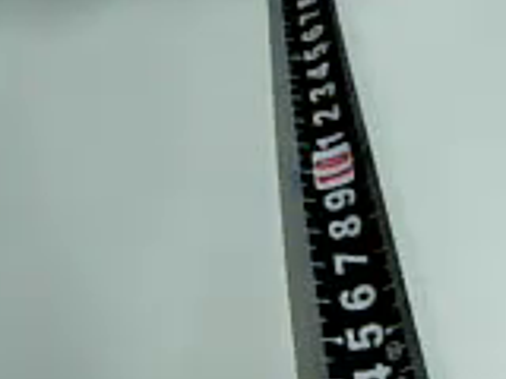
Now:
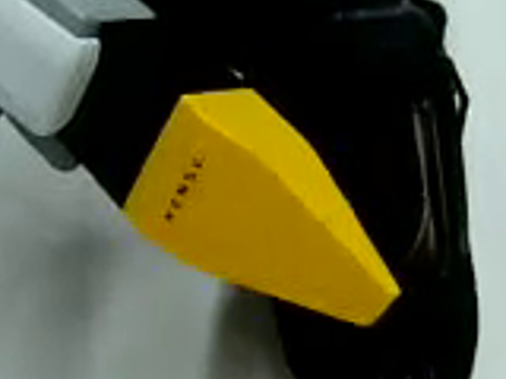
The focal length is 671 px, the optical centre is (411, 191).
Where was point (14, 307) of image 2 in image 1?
out of view
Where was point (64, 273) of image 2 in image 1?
out of view
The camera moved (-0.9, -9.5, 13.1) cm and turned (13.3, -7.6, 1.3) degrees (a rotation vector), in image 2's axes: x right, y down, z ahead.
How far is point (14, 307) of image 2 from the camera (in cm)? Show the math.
In image 1: out of view, so can't triangulate
Estimated depth ≈ 20.1 cm
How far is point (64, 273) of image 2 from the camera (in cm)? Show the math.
In image 1: out of view, so can't triangulate
Estimated depth ≈ 21.5 cm
